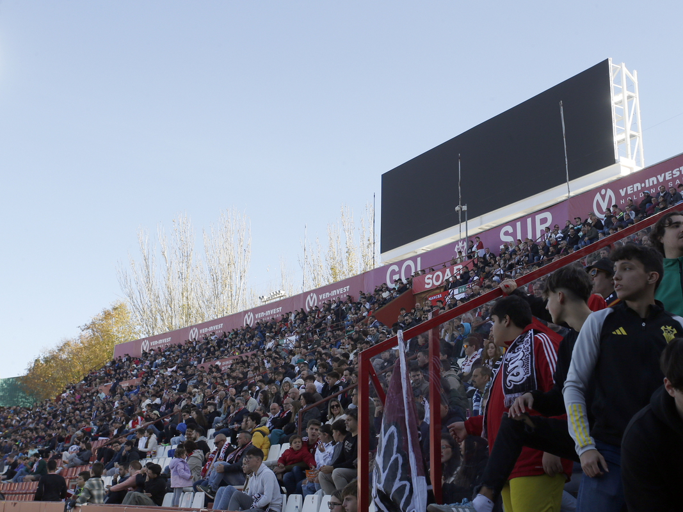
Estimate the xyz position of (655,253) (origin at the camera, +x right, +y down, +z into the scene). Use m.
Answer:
(1.32, -0.01, 2.76)

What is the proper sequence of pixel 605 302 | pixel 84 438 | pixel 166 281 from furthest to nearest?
1. pixel 166 281
2. pixel 84 438
3. pixel 605 302

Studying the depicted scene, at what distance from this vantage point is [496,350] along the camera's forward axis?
3660mm

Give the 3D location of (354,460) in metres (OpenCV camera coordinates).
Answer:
(0.12, 2.00, 6.34)

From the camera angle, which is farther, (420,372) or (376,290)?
(376,290)

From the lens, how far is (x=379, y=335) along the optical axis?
15.3m

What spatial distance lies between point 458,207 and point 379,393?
71.3 feet

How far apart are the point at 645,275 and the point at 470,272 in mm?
16066

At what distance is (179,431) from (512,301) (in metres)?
12.0

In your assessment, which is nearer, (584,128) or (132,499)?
(132,499)

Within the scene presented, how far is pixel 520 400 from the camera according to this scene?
274 centimetres

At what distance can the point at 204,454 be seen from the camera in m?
10.1

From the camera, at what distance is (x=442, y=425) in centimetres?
363

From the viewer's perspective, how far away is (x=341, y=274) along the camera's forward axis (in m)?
43.9

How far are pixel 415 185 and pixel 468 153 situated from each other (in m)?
3.15

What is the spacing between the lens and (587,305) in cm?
334

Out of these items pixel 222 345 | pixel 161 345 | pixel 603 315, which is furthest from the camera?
pixel 161 345

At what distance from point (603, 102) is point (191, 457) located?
63.0 feet

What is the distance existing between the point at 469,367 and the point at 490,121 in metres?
24.4

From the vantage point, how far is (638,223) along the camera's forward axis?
430 centimetres

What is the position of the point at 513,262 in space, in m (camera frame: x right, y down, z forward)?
(4.36, 0.15, 16.53)

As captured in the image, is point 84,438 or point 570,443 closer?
point 570,443

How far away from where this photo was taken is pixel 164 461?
12447 mm
